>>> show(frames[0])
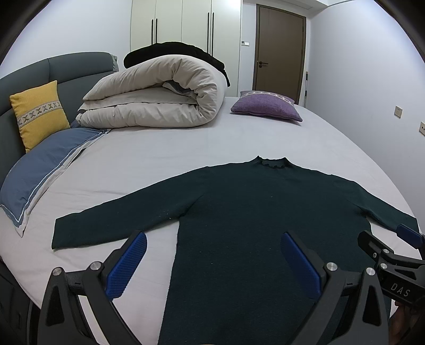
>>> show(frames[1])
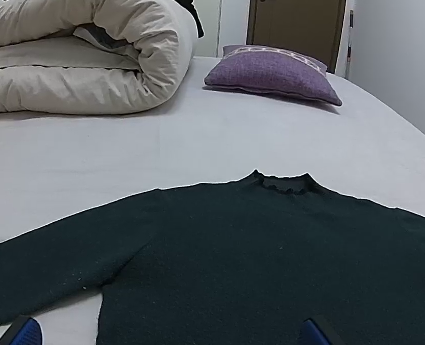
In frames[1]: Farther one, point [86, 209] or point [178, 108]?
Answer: point [178, 108]
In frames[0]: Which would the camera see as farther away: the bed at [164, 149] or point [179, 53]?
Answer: point [179, 53]
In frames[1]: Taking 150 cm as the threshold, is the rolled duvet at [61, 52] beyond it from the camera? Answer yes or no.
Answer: no
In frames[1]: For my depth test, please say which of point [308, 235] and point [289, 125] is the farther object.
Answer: point [289, 125]
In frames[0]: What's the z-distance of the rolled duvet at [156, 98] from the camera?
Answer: 65.4 cm
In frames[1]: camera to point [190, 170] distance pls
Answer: 50.2 cm
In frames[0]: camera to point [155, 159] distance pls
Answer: 48.0 cm
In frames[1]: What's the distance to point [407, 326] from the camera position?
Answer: 25.3 cm
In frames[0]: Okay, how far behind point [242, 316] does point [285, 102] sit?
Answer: 65.1 cm
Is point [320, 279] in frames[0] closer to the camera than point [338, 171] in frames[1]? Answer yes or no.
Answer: yes
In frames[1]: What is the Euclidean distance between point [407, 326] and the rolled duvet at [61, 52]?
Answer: 83.6 cm
